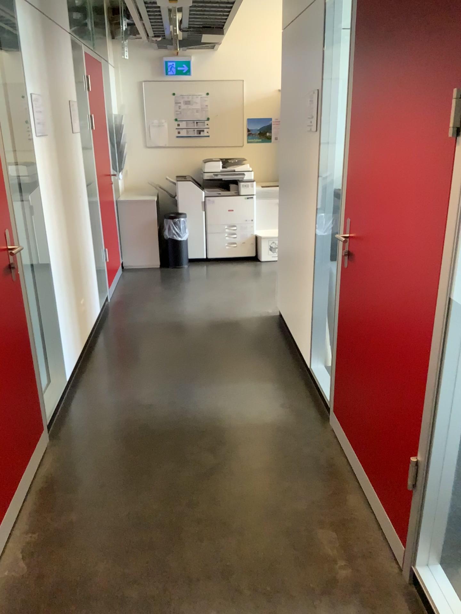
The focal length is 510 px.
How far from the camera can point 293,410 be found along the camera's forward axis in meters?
2.92

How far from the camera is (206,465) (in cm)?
245

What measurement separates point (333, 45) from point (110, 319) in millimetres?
2704

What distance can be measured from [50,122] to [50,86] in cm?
22

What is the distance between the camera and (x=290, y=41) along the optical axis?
2.99m

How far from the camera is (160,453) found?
2.54m

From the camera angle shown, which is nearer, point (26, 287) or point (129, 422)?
point (26, 287)

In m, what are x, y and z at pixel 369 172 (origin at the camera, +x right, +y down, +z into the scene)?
(0.55, -0.50, 2.02)

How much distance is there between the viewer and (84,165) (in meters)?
4.03

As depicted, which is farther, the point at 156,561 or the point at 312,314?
the point at 312,314

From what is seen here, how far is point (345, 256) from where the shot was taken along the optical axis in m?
2.42

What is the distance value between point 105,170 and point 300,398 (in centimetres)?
282

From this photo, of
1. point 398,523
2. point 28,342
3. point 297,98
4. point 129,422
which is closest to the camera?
point 398,523

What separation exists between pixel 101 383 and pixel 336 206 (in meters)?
1.79

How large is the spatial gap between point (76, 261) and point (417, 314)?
7.92 ft

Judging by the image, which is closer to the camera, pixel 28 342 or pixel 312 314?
pixel 28 342

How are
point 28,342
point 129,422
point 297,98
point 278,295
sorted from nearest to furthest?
point 28,342 → point 129,422 → point 297,98 → point 278,295

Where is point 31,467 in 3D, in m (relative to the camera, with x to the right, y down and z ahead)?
(-0.87, 0.74, 2.25)

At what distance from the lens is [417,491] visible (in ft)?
5.52

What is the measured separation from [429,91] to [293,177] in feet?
5.83

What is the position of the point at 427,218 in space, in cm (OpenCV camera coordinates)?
(60, -25, 155)

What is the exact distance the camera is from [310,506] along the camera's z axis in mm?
2174

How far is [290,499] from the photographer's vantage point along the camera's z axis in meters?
2.22
